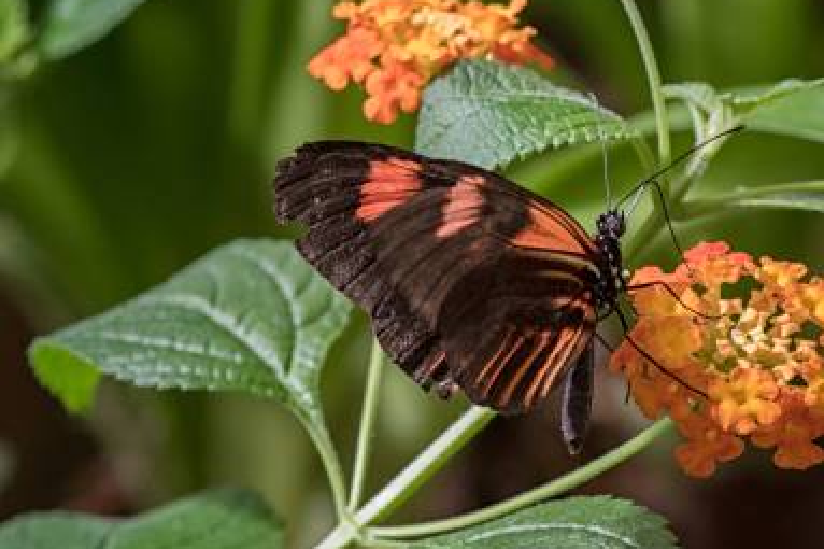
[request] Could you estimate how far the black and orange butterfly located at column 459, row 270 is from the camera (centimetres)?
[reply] 26.1 cm.
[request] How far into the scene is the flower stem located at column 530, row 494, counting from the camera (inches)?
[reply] Around 11.2 in.
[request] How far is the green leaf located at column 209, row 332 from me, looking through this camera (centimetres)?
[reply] Approximately 31.3 cm.
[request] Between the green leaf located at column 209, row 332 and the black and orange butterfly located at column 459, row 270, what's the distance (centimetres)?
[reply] My estimate is 6.3 cm.
